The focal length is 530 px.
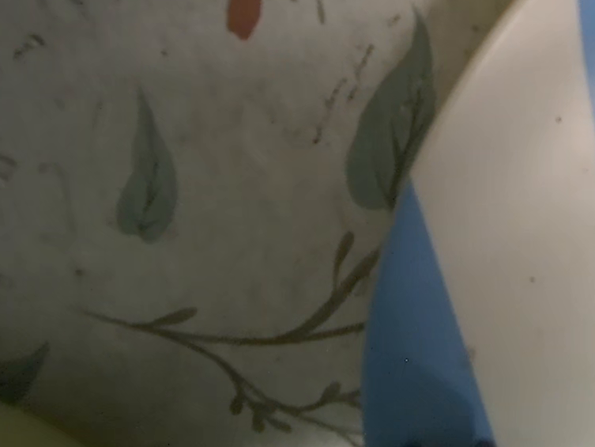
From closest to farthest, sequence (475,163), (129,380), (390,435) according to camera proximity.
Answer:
(475,163) → (390,435) → (129,380)

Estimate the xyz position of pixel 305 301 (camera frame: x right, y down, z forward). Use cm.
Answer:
(0.3, 1.3, 10.5)

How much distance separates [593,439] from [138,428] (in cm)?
9.2

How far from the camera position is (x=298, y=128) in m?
0.092

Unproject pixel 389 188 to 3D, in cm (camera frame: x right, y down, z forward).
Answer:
(1.6, -0.6, 9.1)

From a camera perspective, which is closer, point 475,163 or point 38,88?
point 475,163

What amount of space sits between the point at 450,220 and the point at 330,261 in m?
0.027

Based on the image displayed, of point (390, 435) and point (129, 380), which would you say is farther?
point (129, 380)

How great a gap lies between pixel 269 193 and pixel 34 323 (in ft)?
0.188

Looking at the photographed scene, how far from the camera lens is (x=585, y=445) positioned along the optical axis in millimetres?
92

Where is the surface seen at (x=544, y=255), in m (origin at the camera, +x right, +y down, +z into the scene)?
(0.040, 0.005, 0.081)

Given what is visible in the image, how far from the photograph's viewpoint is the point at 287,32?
0.086 meters

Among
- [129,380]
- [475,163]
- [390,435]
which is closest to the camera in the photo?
[475,163]

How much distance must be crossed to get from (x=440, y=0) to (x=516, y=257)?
40 millimetres

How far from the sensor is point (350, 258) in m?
0.098

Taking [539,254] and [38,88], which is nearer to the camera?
[539,254]

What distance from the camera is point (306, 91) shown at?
0.089 meters

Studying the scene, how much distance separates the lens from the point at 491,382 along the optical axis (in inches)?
3.61

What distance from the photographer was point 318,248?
9.9 cm

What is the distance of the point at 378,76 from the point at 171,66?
3.4 cm

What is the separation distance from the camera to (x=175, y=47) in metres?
0.094

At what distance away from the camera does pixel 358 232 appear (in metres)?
0.096

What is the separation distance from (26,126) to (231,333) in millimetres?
49
